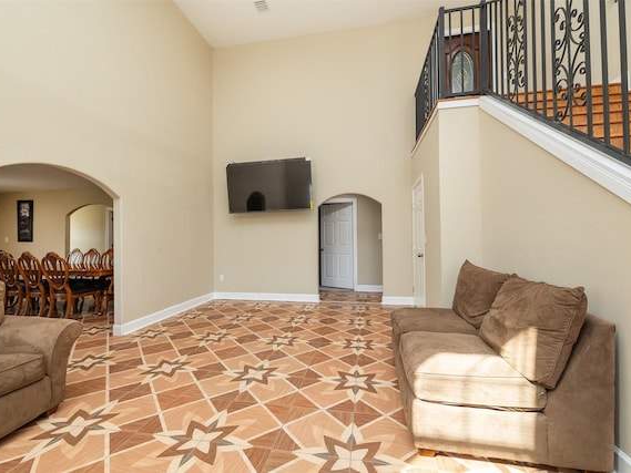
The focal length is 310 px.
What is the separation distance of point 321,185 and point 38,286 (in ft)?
15.0

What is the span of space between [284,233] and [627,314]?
480 centimetres

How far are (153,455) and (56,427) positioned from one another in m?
0.75

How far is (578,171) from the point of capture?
1.75 m

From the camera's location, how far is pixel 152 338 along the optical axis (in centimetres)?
354

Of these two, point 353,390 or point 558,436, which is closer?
point 558,436

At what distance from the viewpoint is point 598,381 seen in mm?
1420

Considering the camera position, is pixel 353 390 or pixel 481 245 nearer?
pixel 353 390

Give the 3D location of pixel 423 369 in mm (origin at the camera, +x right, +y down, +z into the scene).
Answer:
(539, 670, 1587)

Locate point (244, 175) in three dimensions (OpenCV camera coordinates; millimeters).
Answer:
(-1307, -1115, 5640)

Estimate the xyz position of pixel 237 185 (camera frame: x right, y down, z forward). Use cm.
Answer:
(-143, -94, 566)

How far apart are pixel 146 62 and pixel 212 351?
153 inches

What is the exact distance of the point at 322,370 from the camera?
8.78 ft

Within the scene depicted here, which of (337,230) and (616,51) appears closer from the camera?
(616,51)

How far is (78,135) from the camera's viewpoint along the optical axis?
3.15m

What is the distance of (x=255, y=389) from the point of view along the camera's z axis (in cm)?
233

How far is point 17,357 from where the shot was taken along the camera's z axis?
172 centimetres

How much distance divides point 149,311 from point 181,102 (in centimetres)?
327

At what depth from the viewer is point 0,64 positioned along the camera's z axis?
8.01 ft

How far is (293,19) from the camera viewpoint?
533cm

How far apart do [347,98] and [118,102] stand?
365 cm

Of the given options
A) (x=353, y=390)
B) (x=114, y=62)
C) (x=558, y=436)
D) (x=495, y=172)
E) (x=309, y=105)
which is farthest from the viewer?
(x=309, y=105)

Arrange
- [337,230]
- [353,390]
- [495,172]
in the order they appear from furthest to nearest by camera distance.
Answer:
[337,230] → [495,172] → [353,390]
